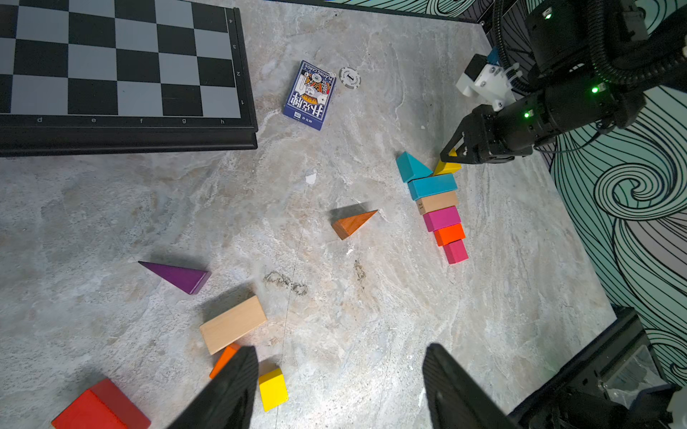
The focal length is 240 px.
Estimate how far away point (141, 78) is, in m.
0.264
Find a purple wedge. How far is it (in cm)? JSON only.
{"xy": [178, 277], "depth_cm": 23.9}
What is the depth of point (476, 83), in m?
0.359
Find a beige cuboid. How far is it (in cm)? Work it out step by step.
Position in the image: (232, 325)
Edges: (225, 311), (240, 337)
Size in pixels = √((240 - 225)² + (337 - 311)²) = 30 px
Actual size ≈ 2.9 cm
Depth = focal length · actual size / size in pixels = 240 · 2.9 / 30 = 23.2 cm
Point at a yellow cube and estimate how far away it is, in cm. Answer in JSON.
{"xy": [273, 388], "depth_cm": 24.5}
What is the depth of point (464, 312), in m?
0.373
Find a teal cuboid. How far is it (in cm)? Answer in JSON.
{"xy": [434, 186], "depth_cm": 40.0}
